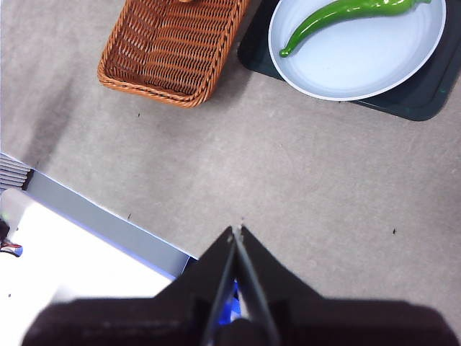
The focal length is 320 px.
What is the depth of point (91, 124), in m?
0.541
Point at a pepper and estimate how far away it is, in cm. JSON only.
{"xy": [338, 11], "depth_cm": 39.7}
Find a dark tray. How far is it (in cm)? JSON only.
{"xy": [418, 99], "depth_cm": 36.9}
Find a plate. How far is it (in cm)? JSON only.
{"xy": [356, 59], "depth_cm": 40.2}
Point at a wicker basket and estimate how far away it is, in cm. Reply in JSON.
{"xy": [166, 53], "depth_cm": 50.5}
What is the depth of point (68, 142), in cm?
55.1
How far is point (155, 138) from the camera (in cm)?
49.0
